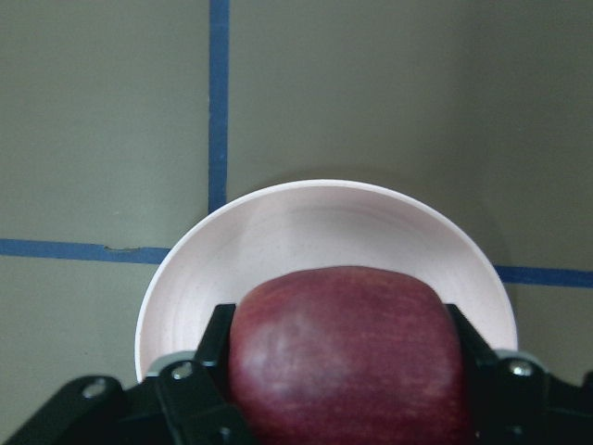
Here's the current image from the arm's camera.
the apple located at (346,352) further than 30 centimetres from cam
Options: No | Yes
No
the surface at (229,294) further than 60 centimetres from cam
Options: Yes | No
No
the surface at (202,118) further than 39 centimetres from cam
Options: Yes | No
No
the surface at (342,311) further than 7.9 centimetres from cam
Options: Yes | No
Yes
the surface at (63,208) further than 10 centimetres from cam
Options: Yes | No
Yes
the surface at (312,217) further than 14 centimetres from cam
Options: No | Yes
Yes
